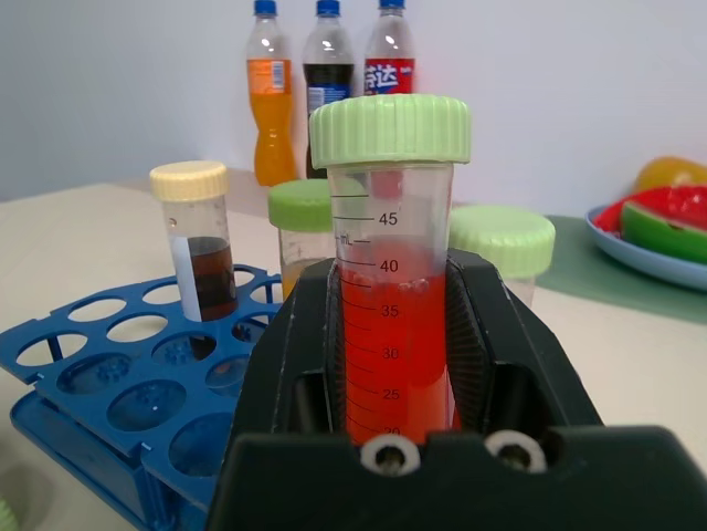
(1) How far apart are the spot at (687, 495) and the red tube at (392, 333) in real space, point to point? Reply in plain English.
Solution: About 56 millimetres.
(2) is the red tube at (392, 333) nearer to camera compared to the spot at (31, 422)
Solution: yes
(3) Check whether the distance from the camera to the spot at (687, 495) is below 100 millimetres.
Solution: yes
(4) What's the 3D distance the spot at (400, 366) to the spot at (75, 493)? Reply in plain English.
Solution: About 160 millimetres, straight-line.
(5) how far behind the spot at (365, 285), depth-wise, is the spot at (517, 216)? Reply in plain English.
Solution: 30 millimetres behind.
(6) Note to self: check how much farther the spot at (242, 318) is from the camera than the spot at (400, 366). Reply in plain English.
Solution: It's 115 millimetres farther away.
